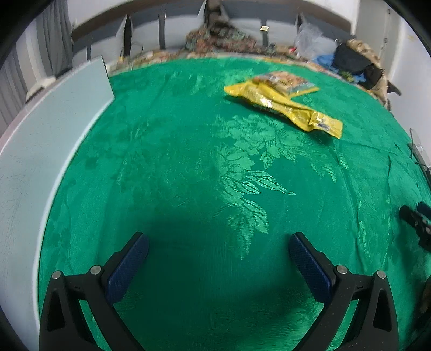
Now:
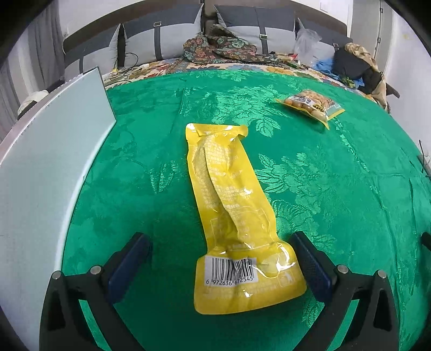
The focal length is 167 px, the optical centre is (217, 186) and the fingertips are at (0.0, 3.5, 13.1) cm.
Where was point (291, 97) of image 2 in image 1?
[260, 75]
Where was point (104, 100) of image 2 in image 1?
[106, 83]
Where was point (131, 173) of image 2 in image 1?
[119, 131]
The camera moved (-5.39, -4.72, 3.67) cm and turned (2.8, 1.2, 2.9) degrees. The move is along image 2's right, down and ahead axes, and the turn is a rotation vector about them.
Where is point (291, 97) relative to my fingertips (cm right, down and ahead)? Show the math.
Same point in image 1: (260, 75)
Lens distortion: too large to triangulate
Depth ~ 21.7 cm
Right of the camera ~ 11.7 cm
Down from the camera ~ -14.1 cm
Offset = (right, down, depth) - fingertips = (11.7, -14.1, 21.7) - (0.0, 3.5, 13.1) = (11.7, -17.6, 8.6) cm
Would closing now pinch that exact spot? no
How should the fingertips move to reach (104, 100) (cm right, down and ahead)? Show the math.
Same point in image 1: (106, 83)
Lens distortion: too large to triangulate
Depth ~ 17.6 cm
Right of the camera ~ -16.4 cm
Down from the camera ~ -12.5 cm
Offset = (right, down, depth) - fingertips = (-16.4, -12.5, 17.6) - (0.0, 3.5, 13.1) = (-16.4, -16.0, 4.5) cm
Would closing now pinch that exact spot? no
